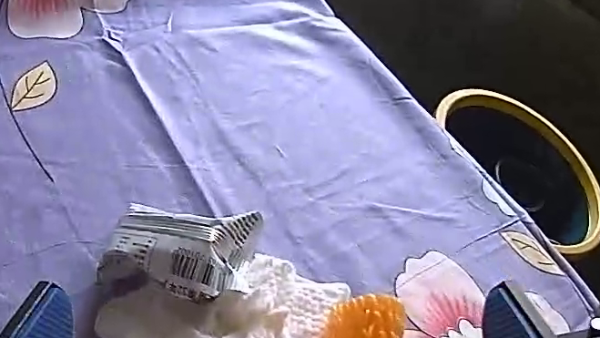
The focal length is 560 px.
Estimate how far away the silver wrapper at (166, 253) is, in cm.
27.2
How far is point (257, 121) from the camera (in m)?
0.403
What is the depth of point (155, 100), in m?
0.384
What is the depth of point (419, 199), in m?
0.400
